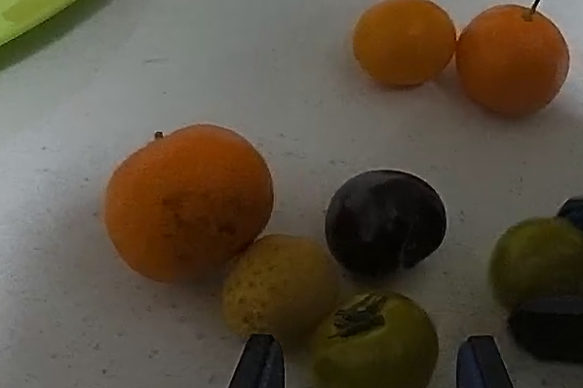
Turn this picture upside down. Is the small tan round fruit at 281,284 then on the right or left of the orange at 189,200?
Left

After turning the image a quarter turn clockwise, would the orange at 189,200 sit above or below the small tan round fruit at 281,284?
Above

